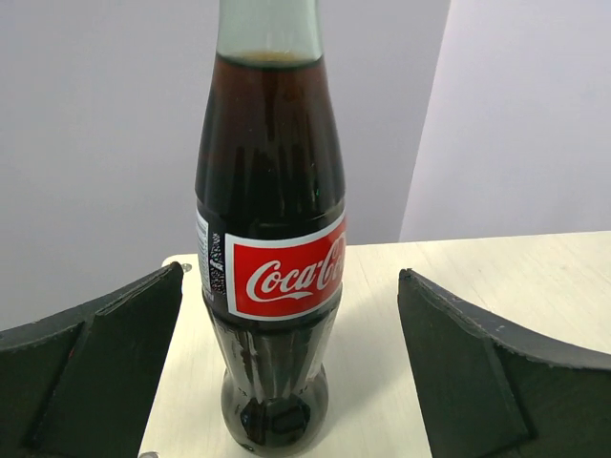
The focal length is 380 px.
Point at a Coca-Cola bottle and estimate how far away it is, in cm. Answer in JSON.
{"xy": [270, 172], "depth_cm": 11.2}
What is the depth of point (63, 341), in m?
0.08
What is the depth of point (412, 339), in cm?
12.9
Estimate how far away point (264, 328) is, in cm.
13.9
